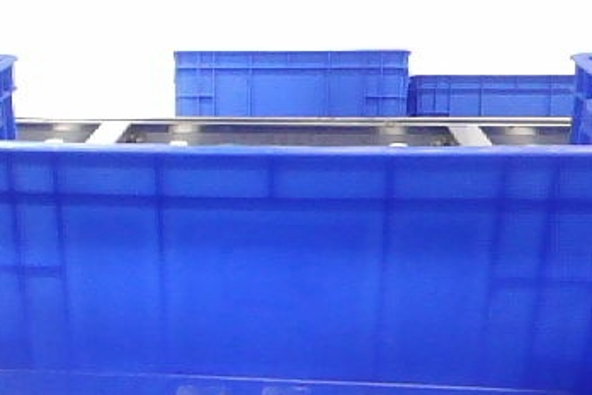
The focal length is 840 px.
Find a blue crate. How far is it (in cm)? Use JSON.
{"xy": [351, 82], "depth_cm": 152.2}
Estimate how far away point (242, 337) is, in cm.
54.2
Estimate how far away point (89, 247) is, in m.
0.530
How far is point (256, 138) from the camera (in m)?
1.174
